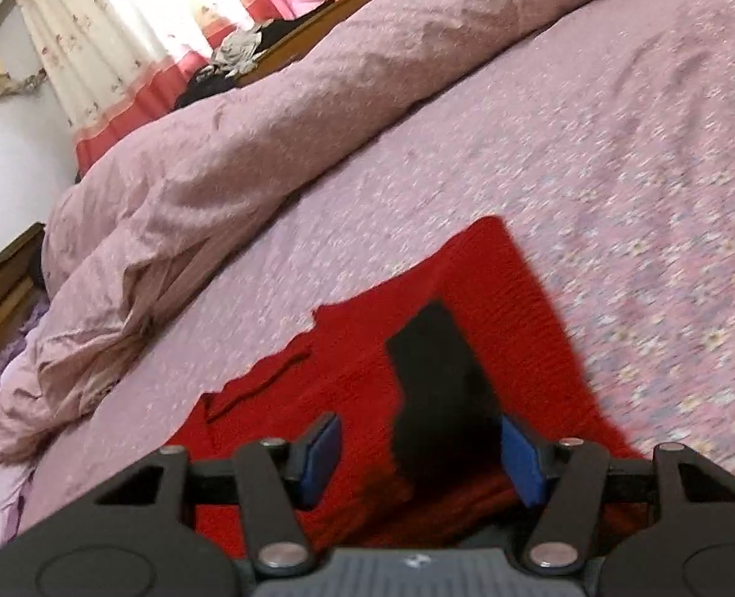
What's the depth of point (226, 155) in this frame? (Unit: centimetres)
Roughly 64 cm from the viewpoint.
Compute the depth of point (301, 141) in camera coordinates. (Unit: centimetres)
Its depth is about 64 cm.
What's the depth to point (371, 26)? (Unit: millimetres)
It's about 634 mm away.
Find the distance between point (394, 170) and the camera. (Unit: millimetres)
Its depth is about 520 mm.
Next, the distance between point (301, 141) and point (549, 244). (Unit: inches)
I'd say 19 in.
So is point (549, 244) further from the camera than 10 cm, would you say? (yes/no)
Yes
